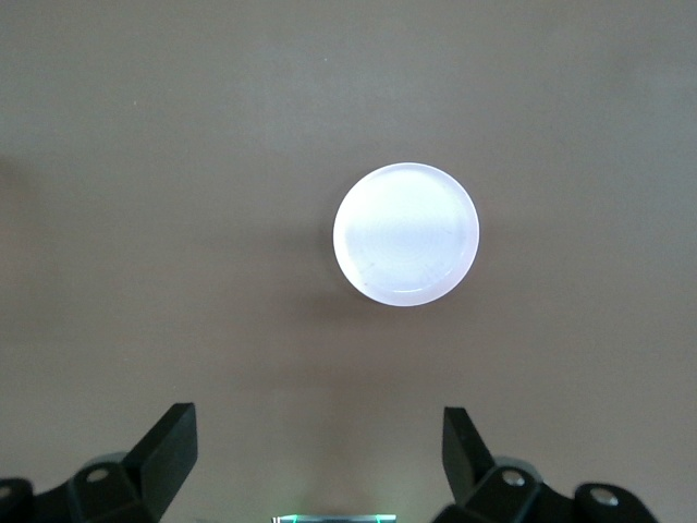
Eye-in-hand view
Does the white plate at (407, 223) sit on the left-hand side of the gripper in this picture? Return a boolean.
False

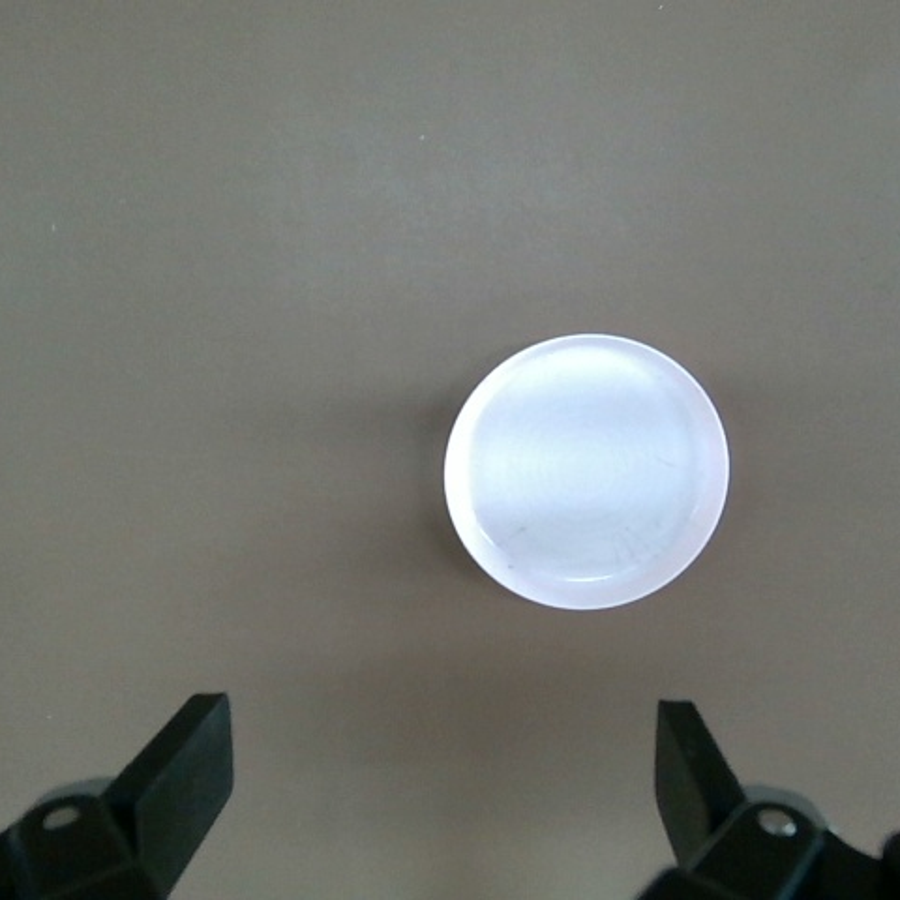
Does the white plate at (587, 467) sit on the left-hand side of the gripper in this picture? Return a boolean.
False

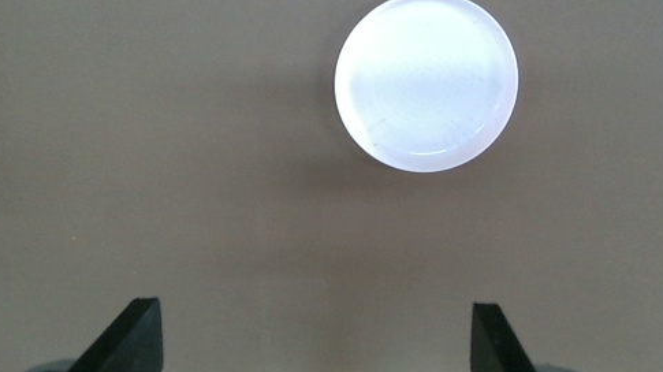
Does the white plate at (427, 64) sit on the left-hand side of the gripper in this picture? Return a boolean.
False

